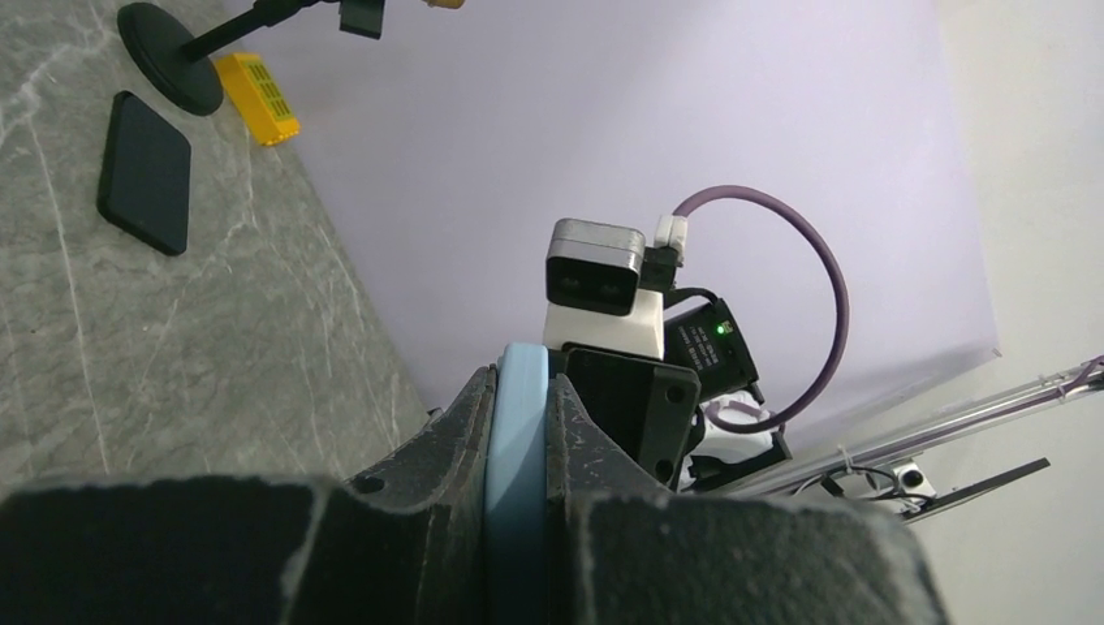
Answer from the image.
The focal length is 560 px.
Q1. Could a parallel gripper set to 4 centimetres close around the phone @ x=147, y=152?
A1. Nope.

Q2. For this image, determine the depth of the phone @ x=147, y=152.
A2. 46.9 centimetres.

